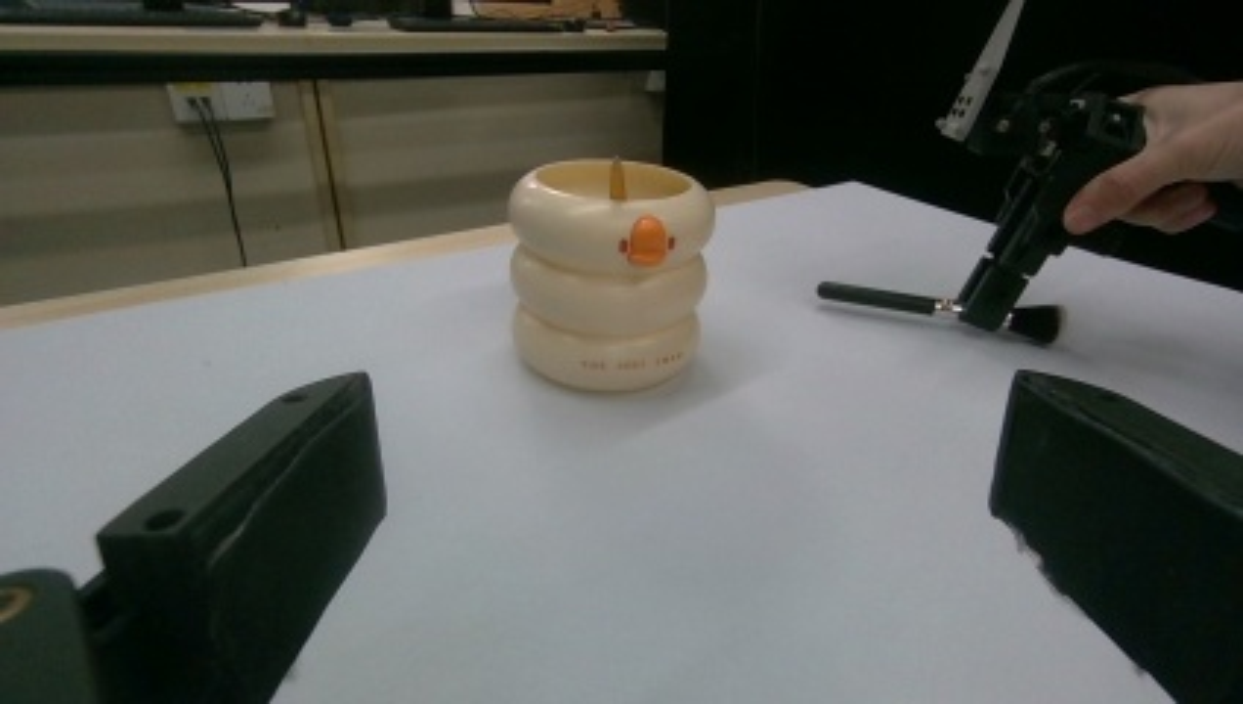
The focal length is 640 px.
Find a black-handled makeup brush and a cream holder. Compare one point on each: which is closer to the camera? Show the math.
Black-handled makeup brush: at (1033, 321), depth ≈ 38.3 cm
Cream holder: at (611, 218), depth ≈ 27.9 cm
Compare the depths: 27.9 < 38.3
Answer: cream holder
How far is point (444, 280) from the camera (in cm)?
43.8
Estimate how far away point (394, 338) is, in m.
0.365
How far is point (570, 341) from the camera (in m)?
0.309
